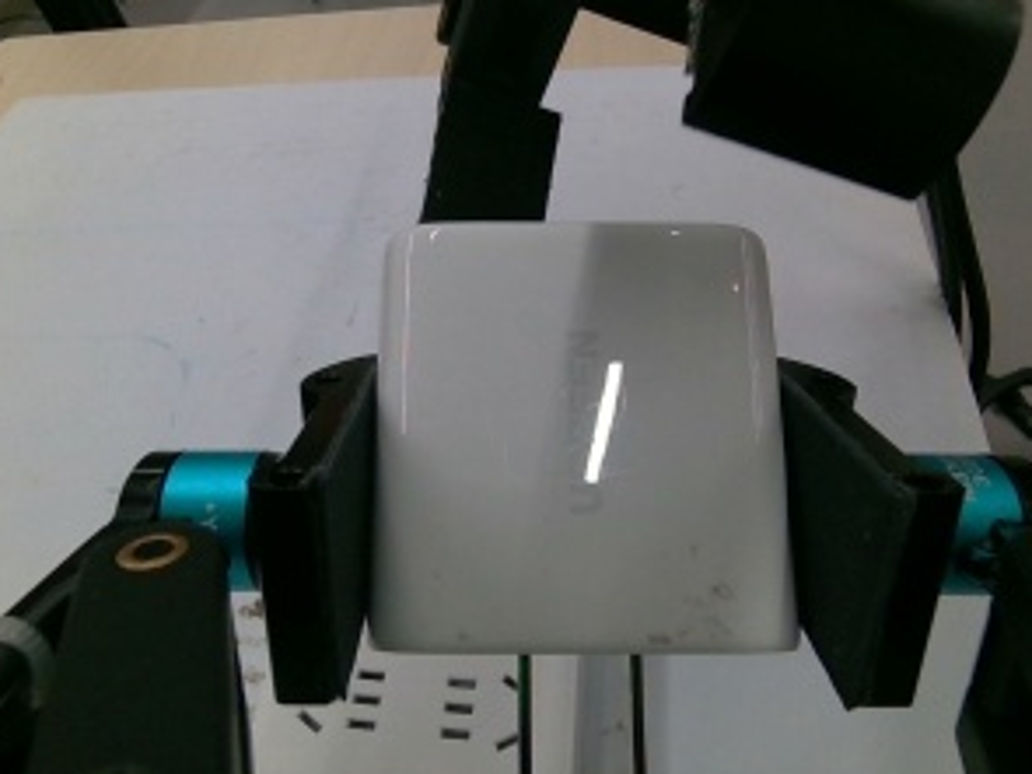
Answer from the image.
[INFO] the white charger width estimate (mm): 41
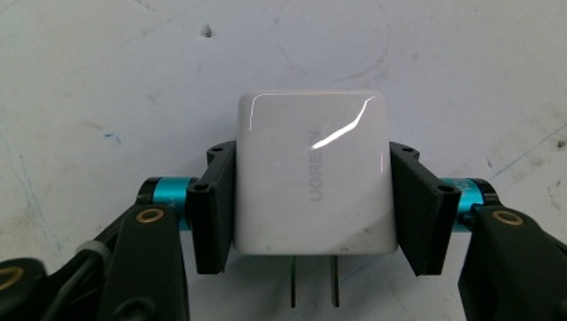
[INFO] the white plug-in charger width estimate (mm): 40
